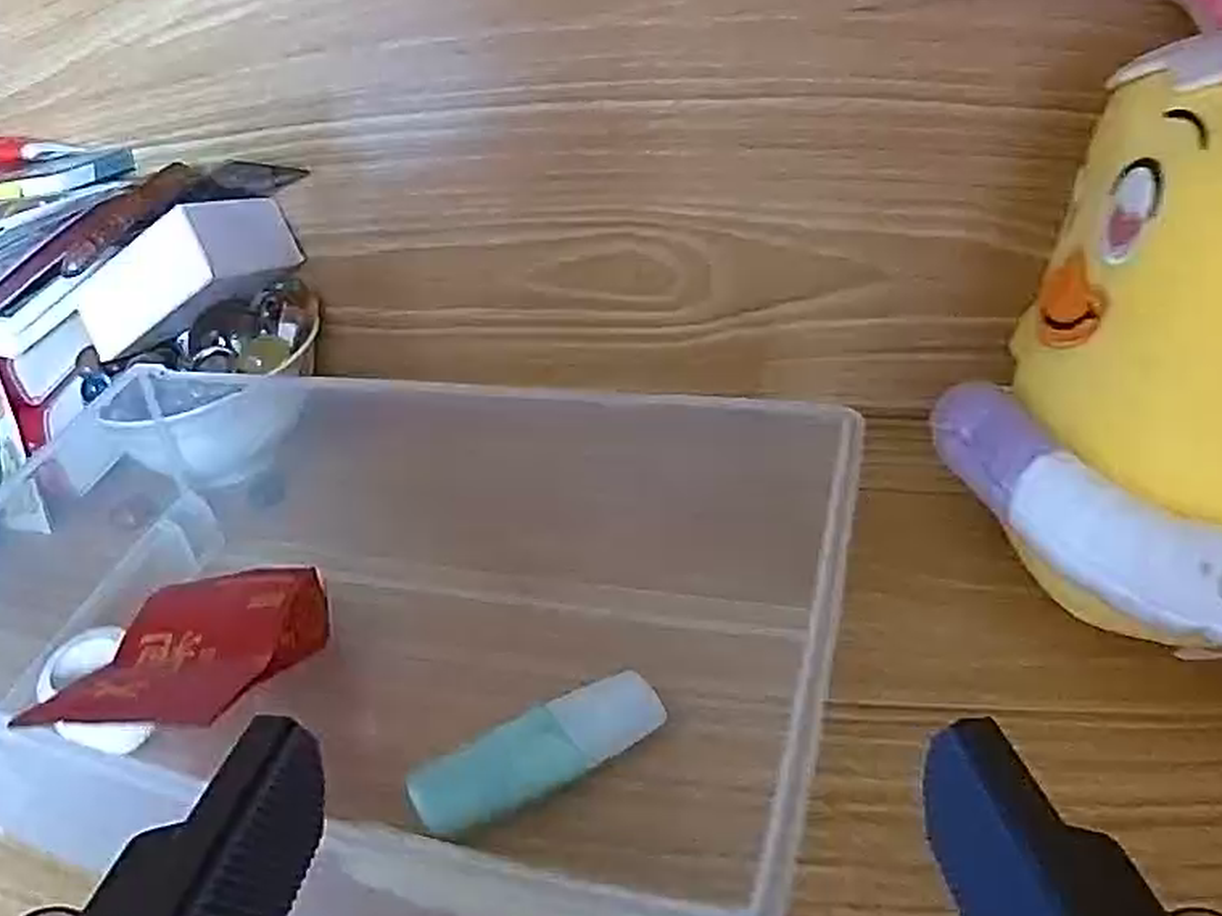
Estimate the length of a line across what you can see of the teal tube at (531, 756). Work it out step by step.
Physical size ~ 7.4 cm
Edges: (415, 817), (655, 693)
Size in the image = sqrt((655 - 415)**2 + (817 - 693)**2) = 270 px
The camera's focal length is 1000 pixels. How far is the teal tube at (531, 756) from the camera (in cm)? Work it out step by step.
Distance = focal length * physical size / size in the image = 1000 * 7.4 / 270 = 27.4 cm
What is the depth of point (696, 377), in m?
0.411
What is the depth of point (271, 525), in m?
0.361
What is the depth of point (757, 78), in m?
0.337
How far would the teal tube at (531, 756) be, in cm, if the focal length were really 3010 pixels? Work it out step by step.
Distance = focal length * physical size / size in the image = 3010 * 7.4 / 270 = 82.5 cm
